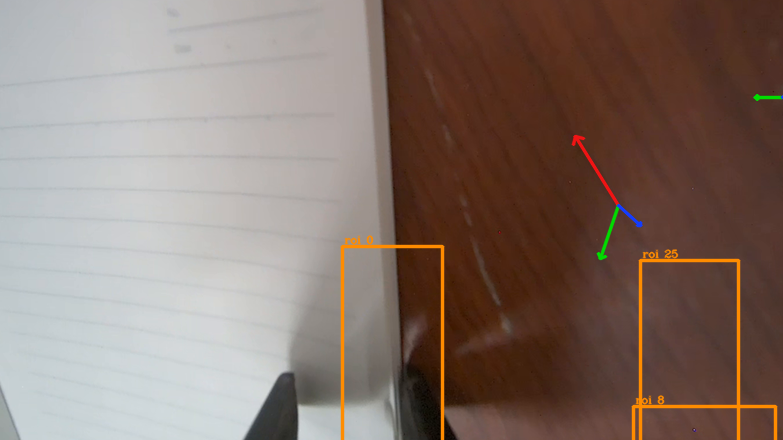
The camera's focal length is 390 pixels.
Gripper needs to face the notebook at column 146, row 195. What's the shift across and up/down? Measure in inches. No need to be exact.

left: 2 inches; up: 2 inches

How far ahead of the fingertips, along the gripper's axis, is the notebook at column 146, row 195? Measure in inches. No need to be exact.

1 inch

